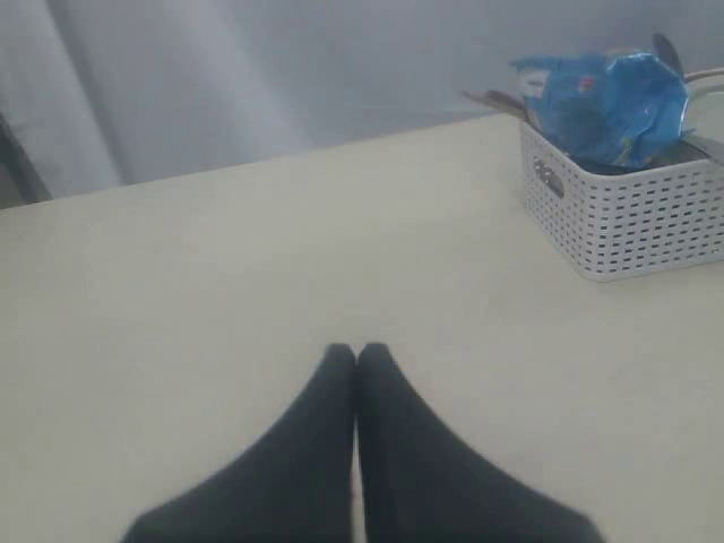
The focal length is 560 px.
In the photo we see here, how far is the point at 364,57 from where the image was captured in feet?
2.47

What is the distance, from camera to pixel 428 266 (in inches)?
18.61

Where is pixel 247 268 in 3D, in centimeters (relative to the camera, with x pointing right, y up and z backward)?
(-10.3, -2.0, -50.9)

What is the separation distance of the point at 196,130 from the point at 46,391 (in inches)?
19.52

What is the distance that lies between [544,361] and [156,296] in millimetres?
326

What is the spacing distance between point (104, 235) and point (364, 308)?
1.089ft

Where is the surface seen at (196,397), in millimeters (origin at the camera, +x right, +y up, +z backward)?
(-111, -103, -381)

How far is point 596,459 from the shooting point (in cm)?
30.2

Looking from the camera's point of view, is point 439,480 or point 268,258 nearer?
point 439,480

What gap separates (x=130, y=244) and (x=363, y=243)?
0.815 ft

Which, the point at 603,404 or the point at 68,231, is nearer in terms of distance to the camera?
the point at 603,404

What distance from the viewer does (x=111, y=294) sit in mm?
505

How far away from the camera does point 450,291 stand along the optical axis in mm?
440

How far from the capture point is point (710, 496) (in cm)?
27.7

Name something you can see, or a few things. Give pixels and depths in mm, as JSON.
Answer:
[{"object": "basket", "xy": [634, 216], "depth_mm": 385}]

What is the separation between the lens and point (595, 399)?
334 millimetres

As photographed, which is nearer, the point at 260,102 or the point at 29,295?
the point at 29,295

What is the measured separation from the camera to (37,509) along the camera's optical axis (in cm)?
32.4
